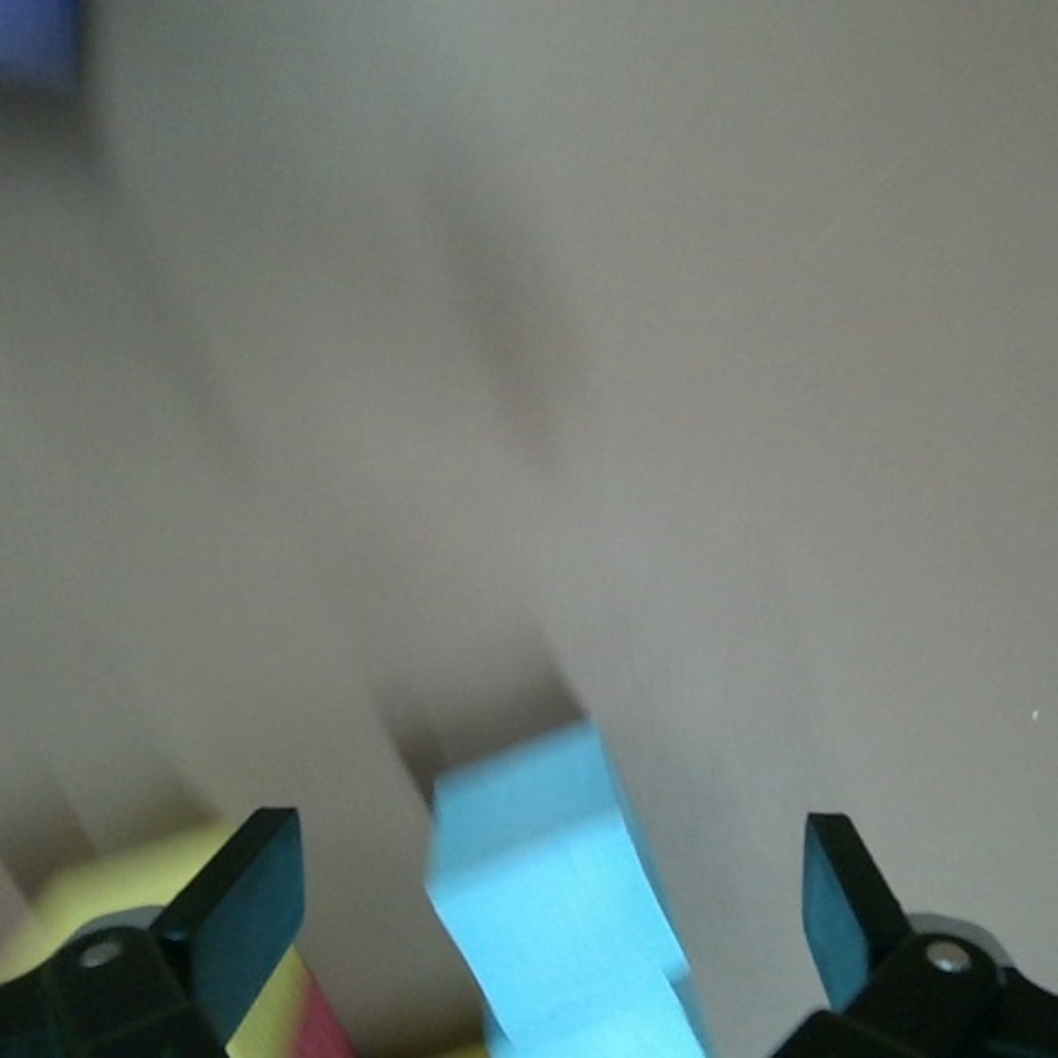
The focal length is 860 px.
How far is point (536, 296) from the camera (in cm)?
26.6
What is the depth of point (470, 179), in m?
0.255
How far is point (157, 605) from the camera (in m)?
0.271
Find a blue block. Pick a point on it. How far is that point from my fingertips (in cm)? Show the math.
Where the fingertips would meet: pixel (552, 861), depth ≈ 16.4 cm
Blue block: pixel (543, 887), depth ≈ 24.2 cm
Ahead = object depth - fingertip depth = 24.2 - 16.4 = 7.8 cm
Right of the fingertips ≈ -0.8 cm
Down from the fingertips ≈ 3.7 cm
Total distance = sqrt(ahead^2 + right^2 + down^2) = sqrt(7.8^2 + (-0.8)^2 + 3.7^2) = 8.7 cm
